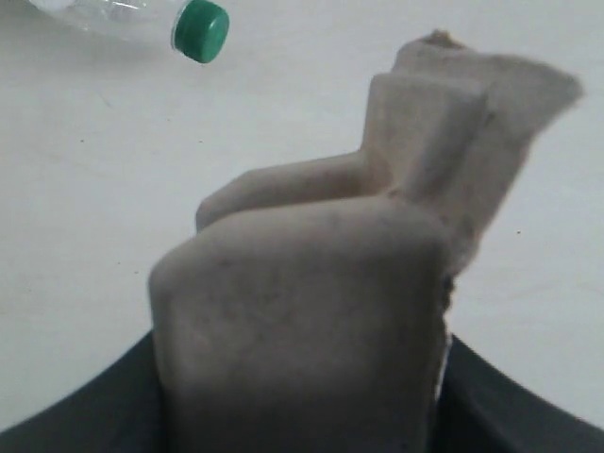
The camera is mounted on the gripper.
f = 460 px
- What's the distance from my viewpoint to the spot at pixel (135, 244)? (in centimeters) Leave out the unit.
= 28.1
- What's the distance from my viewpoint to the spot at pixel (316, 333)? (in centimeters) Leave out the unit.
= 6.9
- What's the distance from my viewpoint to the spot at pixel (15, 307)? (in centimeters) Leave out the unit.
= 27.5
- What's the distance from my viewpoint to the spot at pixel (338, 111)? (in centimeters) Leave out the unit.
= 29.4
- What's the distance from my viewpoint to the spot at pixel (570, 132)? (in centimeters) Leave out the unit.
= 29.7
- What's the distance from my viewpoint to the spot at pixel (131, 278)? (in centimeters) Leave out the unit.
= 27.8
